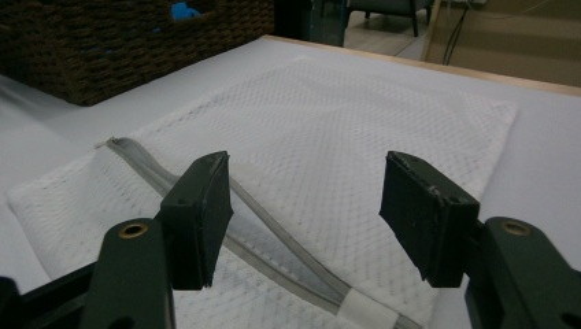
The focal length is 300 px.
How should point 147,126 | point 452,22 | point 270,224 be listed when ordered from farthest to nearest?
point 452,22
point 147,126
point 270,224

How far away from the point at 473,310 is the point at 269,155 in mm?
193

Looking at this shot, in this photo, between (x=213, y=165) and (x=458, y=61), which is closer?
(x=213, y=165)

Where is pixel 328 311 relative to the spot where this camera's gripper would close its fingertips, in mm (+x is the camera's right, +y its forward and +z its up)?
(9, 30, -64)

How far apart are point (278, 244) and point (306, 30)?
5.083 ft

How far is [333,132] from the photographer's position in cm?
27.2

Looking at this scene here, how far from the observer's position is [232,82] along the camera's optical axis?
37.8cm

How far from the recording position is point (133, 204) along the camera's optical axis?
19.9cm

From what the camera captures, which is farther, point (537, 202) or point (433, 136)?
point (433, 136)

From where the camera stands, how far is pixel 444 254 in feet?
0.25

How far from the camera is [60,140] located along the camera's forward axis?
28.3 cm

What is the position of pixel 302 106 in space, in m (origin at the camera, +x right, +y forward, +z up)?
(0.013, 0.319, 0.062)

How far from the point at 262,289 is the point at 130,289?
0.362 ft

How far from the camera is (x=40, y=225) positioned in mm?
196

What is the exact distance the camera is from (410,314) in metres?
0.14

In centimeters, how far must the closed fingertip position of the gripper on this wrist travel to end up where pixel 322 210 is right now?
8.3

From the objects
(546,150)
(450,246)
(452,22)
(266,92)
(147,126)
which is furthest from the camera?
(452,22)

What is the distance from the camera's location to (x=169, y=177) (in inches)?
8.90

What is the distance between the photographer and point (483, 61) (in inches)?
47.86

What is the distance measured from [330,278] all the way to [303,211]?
48 millimetres

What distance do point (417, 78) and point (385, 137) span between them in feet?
0.52

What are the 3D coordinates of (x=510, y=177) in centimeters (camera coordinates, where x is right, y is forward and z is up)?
(16.8, 22.6, -1.0)

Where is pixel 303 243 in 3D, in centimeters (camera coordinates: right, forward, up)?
(0.8, 17.2, -4.6)

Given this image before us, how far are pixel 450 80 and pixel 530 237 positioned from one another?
36.0 centimetres

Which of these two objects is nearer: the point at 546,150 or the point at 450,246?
the point at 450,246

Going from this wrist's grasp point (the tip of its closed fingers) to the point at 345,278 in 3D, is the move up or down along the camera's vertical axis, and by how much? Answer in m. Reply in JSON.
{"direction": "down", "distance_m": 0.053}

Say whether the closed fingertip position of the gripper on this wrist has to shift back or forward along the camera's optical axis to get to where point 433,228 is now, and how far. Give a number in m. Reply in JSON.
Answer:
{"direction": "back", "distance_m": 0.036}
